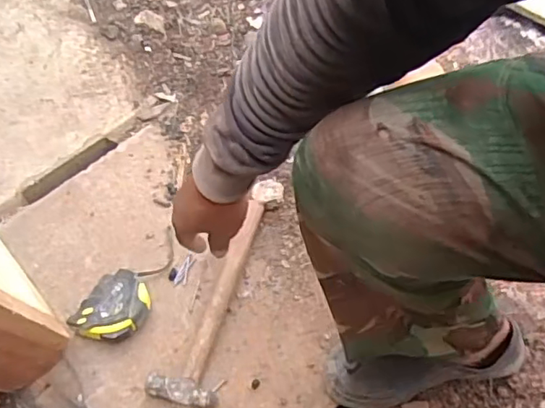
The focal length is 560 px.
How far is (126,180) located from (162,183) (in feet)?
0.210

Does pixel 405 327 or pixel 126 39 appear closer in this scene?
pixel 405 327

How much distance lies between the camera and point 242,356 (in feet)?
2.700

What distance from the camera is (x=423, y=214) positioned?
40.2 centimetres

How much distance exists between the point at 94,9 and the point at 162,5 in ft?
0.478

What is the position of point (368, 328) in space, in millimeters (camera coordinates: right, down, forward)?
(114, 147, 668)

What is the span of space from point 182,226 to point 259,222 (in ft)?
1.060

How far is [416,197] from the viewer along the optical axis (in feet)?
1.302

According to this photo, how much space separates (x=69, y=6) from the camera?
1.149 metres

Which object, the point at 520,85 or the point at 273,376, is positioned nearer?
the point at 520,85

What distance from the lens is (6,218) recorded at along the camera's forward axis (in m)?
0.915

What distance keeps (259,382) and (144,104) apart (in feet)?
1.806

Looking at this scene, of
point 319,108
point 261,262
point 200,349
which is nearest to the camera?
point 319,108

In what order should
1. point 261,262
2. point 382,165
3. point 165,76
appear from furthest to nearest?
1. point 165,76
2. point 261,262
3. point 382,165

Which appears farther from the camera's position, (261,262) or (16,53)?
(16,53)

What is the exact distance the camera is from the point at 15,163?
960 mm

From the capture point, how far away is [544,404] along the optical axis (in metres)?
0.798

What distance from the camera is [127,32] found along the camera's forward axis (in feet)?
3.669

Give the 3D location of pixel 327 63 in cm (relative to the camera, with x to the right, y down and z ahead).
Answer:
(4.0, -10.4, 40.9)

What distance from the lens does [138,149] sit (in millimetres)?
998

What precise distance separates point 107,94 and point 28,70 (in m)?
0.168

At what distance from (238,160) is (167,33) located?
0.701 meters

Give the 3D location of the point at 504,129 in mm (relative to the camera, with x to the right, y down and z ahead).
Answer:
(161, -52, 392)
